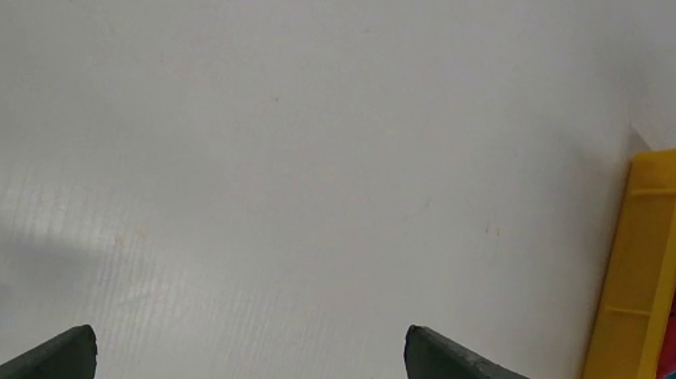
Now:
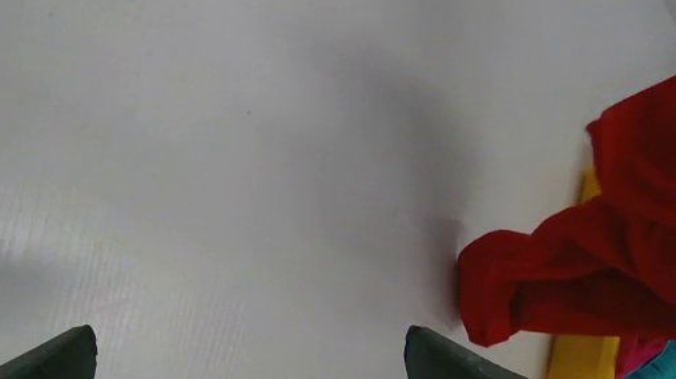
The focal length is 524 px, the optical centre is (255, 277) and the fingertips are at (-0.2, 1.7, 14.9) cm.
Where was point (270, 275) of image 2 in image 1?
[297, 270]
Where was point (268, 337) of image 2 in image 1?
[293, 333]
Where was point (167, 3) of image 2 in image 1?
out of view
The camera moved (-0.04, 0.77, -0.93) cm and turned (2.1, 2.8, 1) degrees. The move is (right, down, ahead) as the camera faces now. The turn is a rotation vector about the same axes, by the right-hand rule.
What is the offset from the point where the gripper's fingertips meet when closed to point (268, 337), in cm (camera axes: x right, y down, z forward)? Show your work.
In image 1: (293, 333)
Lens distortion: small
Corrected for the turn = (293, 333) rotated by (-2.1, -2.8, -1) degrees = (269, 352)
Shift in y = 352 - 337 = 15 px
Pixels from centre = 352 - 277 = 75 px
Depth = (focal length * move down - pixels from centre * move ahead) / shift = (524 * 0.77 - 75 * (-0.93)) / 15 = (403.48 - (-69.75)) / 15 = 473.23 / 15 = 31.5 cm
Right of the camera = (x - centre x) * depth / focal length = (268 - 255) * 31.5 / 524 = 0.8 cm
Down from the camera = (y - centre y) * depth / focal length = (337 - 277) * 31.5 / 524 = 3.6 cm
Offset = (right, down, depth) - fingertips = (0.8, 3.6, 31.5) - (-0.2, 1.7, 14.9) = (1.0, 1.9, 16.6) cm
Would closing now pinch that exact spot? no
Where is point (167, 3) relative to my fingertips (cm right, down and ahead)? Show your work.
In image 1: out of view, so can't triangulate
Depth ≈ 25.5 cm
Right of the camera ≈ -4.4 cm
Down from the camera ≈ -13.5 cm
Offset = (right, down, depth) - fingertips = (-4.4, -13.5, 25.5) - (-0.2, 1.7, 14.9) = (-4.2, -15.2, 10.6) cm
Would closing now pinch that exact spot? no
